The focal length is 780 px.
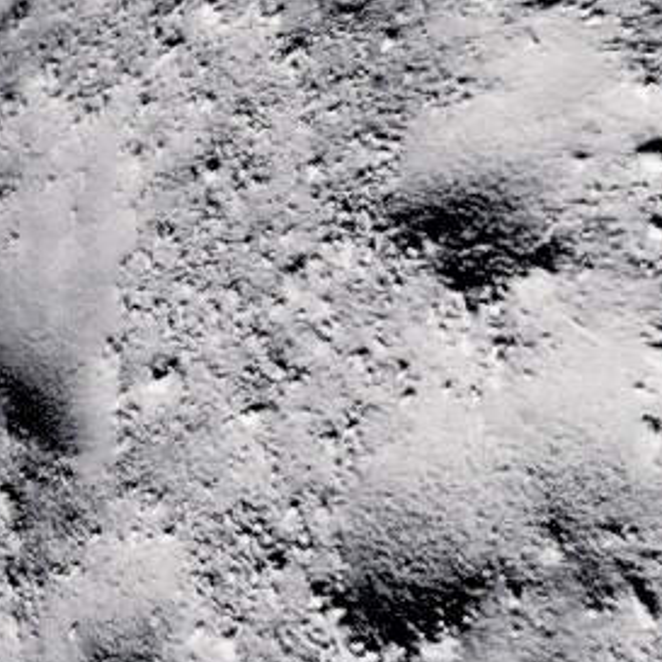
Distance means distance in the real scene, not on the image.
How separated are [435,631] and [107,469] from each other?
5.61ft

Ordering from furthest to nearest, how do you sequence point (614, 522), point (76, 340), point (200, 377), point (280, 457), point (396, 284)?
point (76, 340), point (200, 377), point (280, 457), point (396, 284), point (614, 522)

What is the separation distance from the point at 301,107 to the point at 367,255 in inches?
30.5

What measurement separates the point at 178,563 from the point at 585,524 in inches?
62.4

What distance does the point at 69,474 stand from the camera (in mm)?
3514

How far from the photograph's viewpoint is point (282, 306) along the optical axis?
2795mm

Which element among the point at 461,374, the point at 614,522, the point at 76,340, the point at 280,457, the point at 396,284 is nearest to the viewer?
the point at 614,522

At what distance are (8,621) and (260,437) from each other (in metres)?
1.59

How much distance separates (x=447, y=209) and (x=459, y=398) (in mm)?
593

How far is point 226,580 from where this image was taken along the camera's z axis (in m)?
2.68

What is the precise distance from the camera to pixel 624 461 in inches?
69.4

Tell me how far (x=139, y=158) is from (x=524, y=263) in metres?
2.24

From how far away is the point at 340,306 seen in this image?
102 inches

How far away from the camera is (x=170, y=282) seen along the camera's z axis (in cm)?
333

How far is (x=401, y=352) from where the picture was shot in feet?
7.72

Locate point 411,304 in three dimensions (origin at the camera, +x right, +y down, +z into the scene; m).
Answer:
(0.26, -0.08, 2.37)

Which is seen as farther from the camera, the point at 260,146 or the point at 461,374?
the point at 260,146

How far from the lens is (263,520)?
103 inches

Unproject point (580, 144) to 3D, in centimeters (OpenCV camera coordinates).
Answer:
(69, -52, 205)

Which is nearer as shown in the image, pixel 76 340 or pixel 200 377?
pixel 200 377

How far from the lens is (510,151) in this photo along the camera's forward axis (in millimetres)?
2221

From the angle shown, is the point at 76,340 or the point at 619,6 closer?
the point at 619,6

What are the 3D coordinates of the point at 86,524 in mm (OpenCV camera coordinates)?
(-910, 759, 3339)
